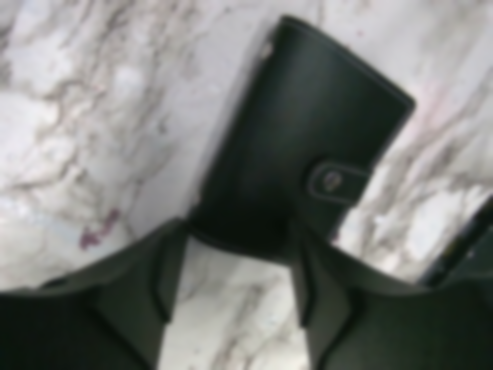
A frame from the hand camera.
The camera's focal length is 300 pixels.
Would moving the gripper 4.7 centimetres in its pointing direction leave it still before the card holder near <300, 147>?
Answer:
no
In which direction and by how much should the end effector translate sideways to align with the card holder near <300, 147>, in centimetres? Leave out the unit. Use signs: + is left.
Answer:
-3.0
